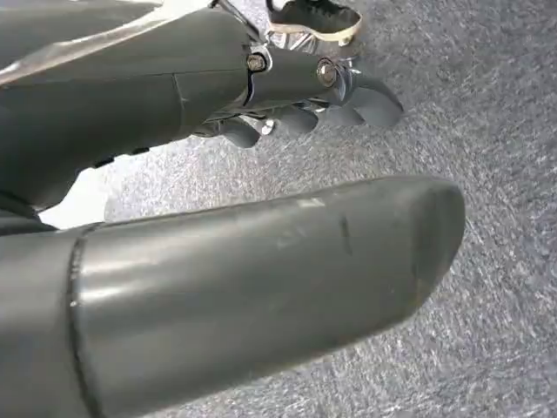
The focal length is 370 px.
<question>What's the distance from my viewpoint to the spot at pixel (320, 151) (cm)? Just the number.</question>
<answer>91.1</answer>
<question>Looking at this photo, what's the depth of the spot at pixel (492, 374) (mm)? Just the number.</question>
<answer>500</answer>
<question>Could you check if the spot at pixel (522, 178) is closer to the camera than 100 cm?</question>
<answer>yes</answer>
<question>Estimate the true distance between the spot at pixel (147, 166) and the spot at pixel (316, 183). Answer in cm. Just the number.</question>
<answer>100.2</answer>
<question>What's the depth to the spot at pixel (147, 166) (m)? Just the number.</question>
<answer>1.633</answer>
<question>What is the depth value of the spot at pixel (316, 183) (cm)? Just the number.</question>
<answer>88.2</answer>
